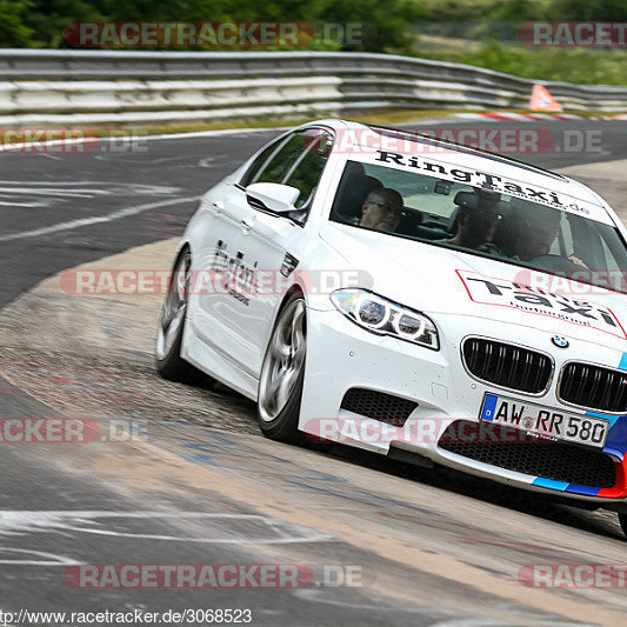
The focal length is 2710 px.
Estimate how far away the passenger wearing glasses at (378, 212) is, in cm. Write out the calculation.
Endpoints: (386, 187), (378, 231)
Physical span ≈ 22.6 cm
Span in the image = √((386 − 378)² + (231 − 187)²) = 45 px
Distance from the camera = focal length × physical span ÷ span in the image = 2710 × 22.6 ÷ 45 = 1361.0 cm
